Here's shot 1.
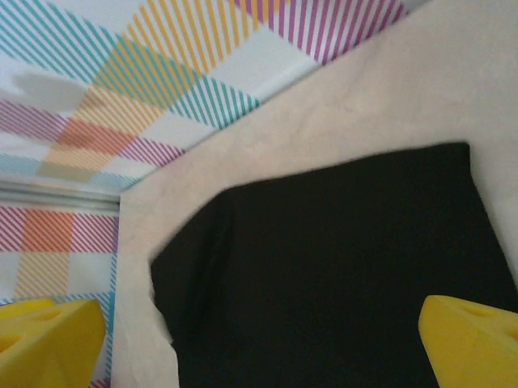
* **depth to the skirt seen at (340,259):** 26.6 centimeters
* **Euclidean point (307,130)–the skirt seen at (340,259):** 13.0 centimeters
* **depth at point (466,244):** 20.0 centimeters
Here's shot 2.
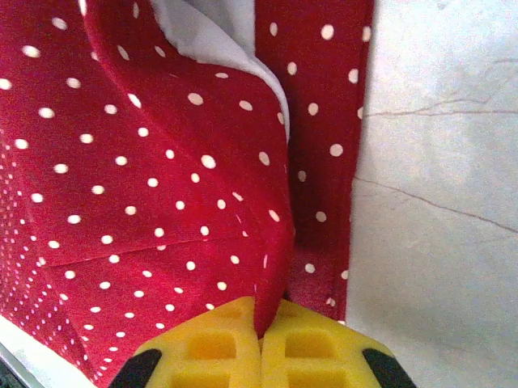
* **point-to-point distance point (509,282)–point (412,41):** 5.8 centimeters
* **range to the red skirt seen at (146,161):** 10.8 centimeters
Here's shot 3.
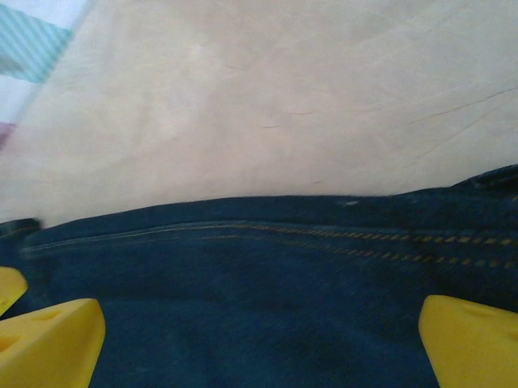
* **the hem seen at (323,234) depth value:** 15.0 centimeters
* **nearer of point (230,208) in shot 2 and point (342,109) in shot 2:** point (342,109) in shot 2
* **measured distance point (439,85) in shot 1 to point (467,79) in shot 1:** 1.8 centimeters
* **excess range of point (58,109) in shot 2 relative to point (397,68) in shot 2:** 2.7 centimeters
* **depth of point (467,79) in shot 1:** 21.5 centimeters
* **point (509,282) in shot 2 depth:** 7.0 centimeters
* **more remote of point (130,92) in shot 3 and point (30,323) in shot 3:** point (130,92) in shot 3
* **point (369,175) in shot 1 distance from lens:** 25.7 centimeters
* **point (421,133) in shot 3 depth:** 13.2 centimeters
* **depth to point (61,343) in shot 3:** 7.6 centimeters
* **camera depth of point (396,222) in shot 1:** 23.5 centimeters
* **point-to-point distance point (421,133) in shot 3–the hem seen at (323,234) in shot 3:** 6.1 centimeters
